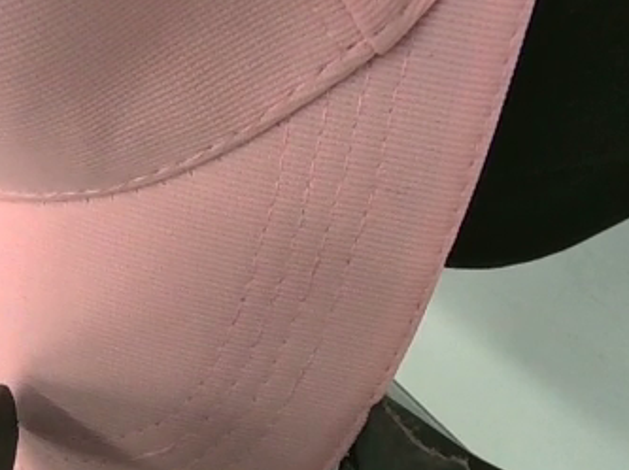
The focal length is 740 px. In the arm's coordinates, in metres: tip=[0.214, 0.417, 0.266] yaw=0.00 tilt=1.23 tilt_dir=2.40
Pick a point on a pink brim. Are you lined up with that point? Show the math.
Pink brim: pixel (197, 335)
Going straight down, the gripper lands at: (184, 410)
Offset right in the picture ≈ 0.022 m
Offset up in the picture ≈ 0.021 m
Picture right, in the arm's axes = (cos(yaw), sin(yaw)) = (cos(0.00), sin(0.00)) = (1.000, 0.000)
Picture up, in the arm's axes = (-sin(yaw), cos(yaw)) = (0.000, 1.000)
Move = offset right * picture right + offset up * picture up = 0.022 * (1.000, 0.000) + 0.021 * (0.000, 1.000) = (0.022, 0.021) m
Goal = tip + move = (0.214, 0.417) + (0.022, 0.021) = (0.236, 0.438) m
Length of the move = sqrt(0.022^2 + 0.021^2) = 0.030 m
Lined up (within 0.02 m)? 0.030 >= 0.02, so no
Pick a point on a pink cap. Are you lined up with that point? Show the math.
Pink cap: pixel (197, 95)
Going straight down, the gripper lands at: (184, 410)
Offset right in the picture ≈ 0.037 m
Offset up in the picture ≈ 0.057 m
Picture right, in the arm's axes = (cos(yaw), sin(yaw)) = (cos(0.00), sin(0.00)) = (1.000, 0.000)
Picture up, in the arm's axes = (-sin(yaw), cos(yaw)) = (0.000, 1.000)
Move = offset right * picture right + offset up * picture up = 0.037 * (1.000, 0.000) + 0.057 * (0.000, 1.000) = (0.037, 0.057) m
Goal = tip + move = (0.214, 0.417) + (0.037, 0.057) = (0.251, 0.474) m
Length of the move = sqrt(0.037^2 + 0.057^2) = 0.068 m
Lined up (within 0.02 m)? 0.068 >= 0.02, so no
